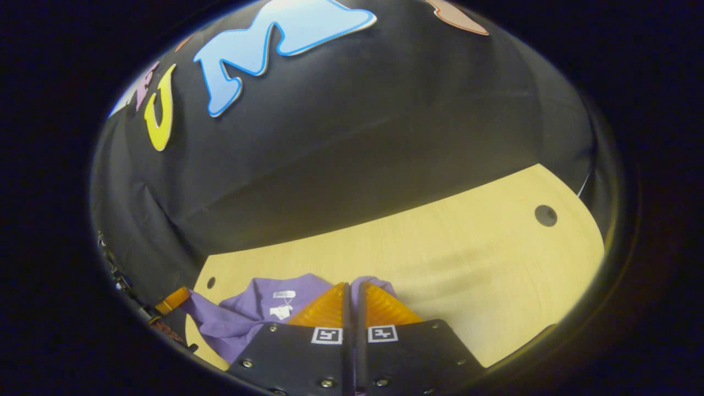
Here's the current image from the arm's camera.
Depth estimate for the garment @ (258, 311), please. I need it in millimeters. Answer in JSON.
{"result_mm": 235}
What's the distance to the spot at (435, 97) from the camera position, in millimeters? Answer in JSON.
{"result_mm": 193}
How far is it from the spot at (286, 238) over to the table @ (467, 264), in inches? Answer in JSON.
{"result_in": 15.0}
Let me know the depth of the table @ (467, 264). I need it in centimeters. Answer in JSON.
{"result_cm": 19.2}
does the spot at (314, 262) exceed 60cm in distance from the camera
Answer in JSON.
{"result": false}
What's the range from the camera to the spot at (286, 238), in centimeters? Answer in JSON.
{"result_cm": 39.9}
